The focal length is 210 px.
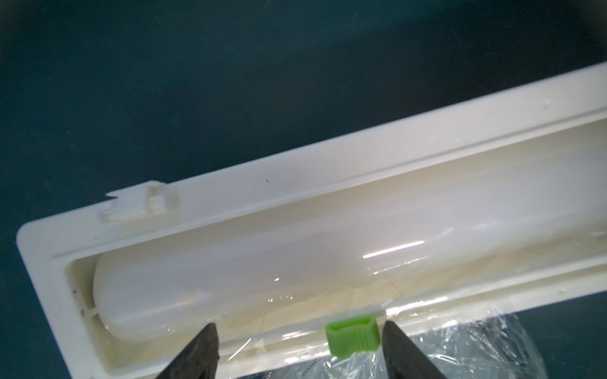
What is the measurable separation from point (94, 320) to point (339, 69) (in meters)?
0.212

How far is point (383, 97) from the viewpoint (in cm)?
15.2

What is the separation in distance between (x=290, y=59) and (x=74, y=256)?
0.532 ft

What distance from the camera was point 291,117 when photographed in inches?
6.12

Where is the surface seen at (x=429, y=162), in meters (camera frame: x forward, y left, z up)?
(0.092, -0.056, 0.015)

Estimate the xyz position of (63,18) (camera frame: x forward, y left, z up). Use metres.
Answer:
(0.150, 0.168, 0.121)

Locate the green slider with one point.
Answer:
(352, 334)

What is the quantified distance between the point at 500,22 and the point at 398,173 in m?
0.147

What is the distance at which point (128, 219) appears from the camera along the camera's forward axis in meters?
0.095

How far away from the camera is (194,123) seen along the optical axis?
0.158m

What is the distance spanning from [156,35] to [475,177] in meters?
0.214

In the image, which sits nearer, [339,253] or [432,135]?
[432,135]

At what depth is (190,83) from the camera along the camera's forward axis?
0.506 ft

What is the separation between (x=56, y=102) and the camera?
0.158 meters

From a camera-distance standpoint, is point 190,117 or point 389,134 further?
point 190,117

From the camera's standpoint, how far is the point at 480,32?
14.5 cm

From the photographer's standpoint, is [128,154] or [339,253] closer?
[339,253]

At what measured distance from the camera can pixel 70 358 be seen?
0.110 meters
